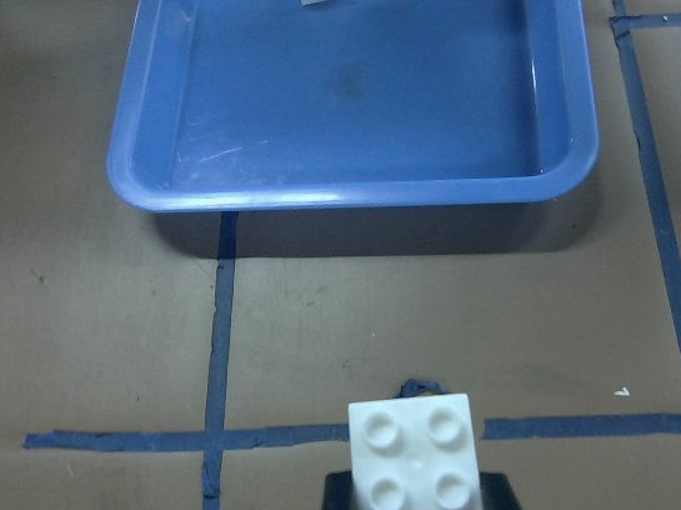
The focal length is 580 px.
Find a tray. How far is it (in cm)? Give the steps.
Location: (346, 101)
Endpoints: (118, 105), (594, 105)
Apparent size = 594 - 118 = 476 px
Actual size: about 26.4 cm
Depth = focal length * actual size / apparent size = 580 * 26.4 / 476 = 32.2 cm
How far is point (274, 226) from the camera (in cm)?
33.2
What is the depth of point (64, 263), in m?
0.338
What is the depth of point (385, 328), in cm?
30.4
